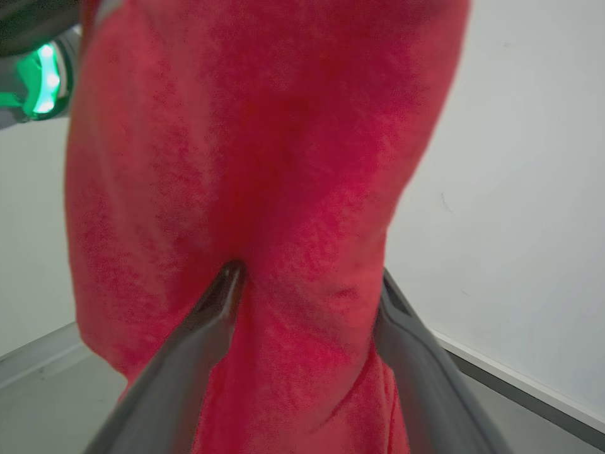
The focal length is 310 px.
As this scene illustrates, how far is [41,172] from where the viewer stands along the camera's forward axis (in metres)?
0.56

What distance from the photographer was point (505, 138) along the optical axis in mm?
419

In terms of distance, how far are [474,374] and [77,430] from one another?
29.69 inches

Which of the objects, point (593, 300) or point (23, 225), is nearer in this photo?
point (593, 300)

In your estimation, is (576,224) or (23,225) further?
(23,225)

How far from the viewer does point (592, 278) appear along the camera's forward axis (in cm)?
40.6

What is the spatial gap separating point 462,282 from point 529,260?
12.0cm

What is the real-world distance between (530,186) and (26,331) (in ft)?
3.20

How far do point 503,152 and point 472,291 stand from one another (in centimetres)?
25.3

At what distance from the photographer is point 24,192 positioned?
55.6cm

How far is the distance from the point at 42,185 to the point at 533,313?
90.3cm

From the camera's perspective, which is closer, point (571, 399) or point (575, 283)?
point (575, 283)

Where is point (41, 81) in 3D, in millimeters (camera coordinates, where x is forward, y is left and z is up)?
(115, 101, 56)

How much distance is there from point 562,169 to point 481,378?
1.387 ft

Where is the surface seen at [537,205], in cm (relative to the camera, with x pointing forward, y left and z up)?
(42.2, -33.4, 3.1)

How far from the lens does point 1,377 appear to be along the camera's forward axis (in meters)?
0.62

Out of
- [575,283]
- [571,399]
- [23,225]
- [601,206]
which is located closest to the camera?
[601,206]

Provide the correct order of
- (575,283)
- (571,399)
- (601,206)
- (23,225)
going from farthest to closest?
(23,225), (571,399), (575,283), (601,206)

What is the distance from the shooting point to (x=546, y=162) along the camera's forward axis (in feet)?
1.30

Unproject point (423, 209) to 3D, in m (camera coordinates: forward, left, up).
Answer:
(0.548, -0.218, 0.031)

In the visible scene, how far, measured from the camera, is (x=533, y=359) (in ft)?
1.67

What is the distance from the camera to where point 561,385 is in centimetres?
49.1

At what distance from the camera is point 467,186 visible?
0.48 metres
